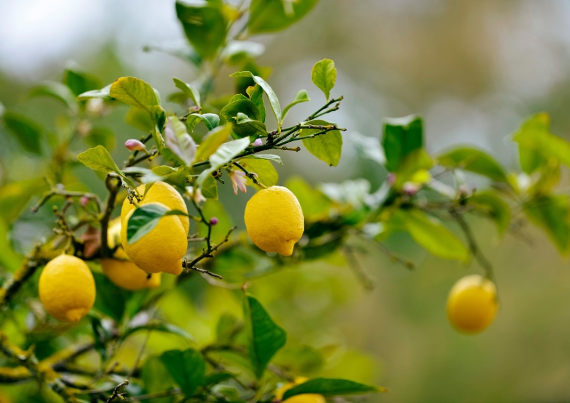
Question: how far away is the blurred lemon located at x=158, y=245 from the camera in this shot
Answer in a sentence.
Answer: I'd estimate 63.1 cm.

Question: Give the true size of the leaf located at x=261, y=335 along its longest axis. Tell me briefly.
Answer: Around 9.0 cm long.

Question: I'm curious how wide the blurred lemon located at x=158, y=245 is. Tell me briefly.
Answer: 6.0 cm or so.

Question: Is the width of the leaf located at x=261, y=335 above 7 cm? True or false?
Answer: false

Question: Checking: how far is the leaf located at x=261, y=335 from my camera right now? Tell me briefly.
Answer: About 81.0 cm.

